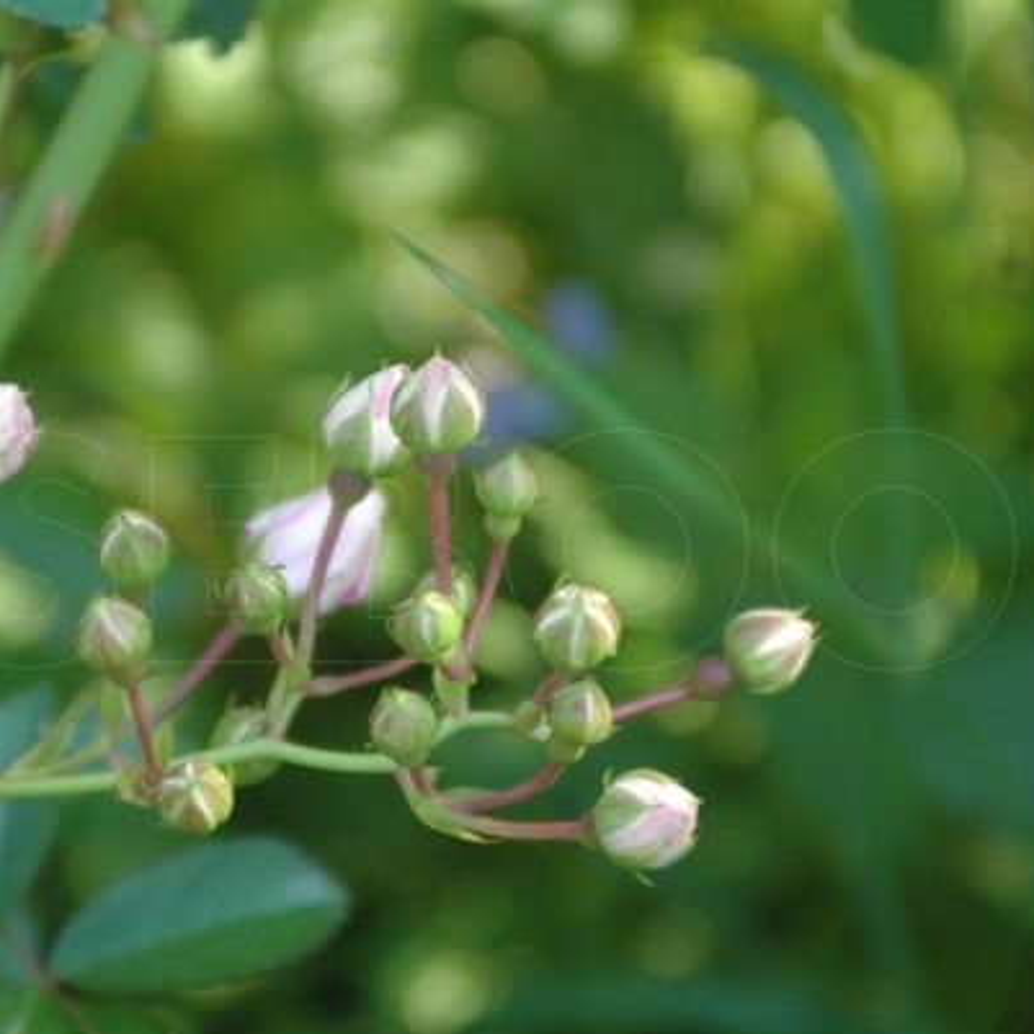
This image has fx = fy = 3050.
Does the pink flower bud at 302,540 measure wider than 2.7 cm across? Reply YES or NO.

NO

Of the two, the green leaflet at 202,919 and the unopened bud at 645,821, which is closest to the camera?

The unopened bud

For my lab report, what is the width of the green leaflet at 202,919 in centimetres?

1.3 cm

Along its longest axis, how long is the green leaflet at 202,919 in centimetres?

3.0 cm

